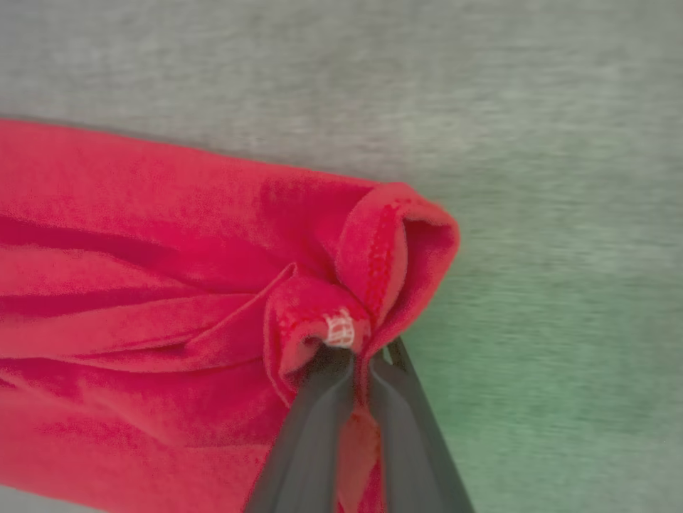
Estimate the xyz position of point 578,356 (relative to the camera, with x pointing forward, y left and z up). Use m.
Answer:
(0.099, -0.069, -0.029)

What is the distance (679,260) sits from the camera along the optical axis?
0.088m

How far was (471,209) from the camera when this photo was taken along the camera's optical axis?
93 mm

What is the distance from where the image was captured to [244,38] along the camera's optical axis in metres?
0.092

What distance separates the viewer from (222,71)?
0.093 meters

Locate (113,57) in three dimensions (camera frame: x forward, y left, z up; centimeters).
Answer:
(9.6, 6.2, 5.4)

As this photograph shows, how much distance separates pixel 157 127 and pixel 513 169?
0.321ft

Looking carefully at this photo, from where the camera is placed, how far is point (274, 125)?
0.313ft

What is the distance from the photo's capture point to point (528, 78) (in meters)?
0.085

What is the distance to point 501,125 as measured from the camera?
8.8 cm

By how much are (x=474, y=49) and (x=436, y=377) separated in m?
0.092

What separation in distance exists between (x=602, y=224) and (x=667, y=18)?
52mm

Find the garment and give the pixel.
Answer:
[80, 235]

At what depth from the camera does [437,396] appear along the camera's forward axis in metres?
0.109
